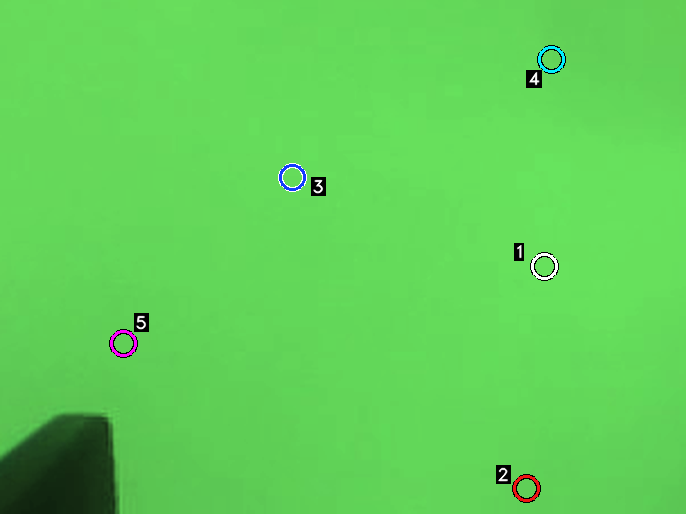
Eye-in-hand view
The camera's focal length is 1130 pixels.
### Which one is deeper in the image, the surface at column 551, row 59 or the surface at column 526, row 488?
surface at column 551, row 59

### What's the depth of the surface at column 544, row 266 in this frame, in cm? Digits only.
42.2

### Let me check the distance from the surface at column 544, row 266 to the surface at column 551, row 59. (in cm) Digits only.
11.5

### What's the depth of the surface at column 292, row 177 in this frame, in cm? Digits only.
44.8

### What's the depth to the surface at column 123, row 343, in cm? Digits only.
40.0

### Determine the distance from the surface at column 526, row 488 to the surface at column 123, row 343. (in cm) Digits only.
14.6

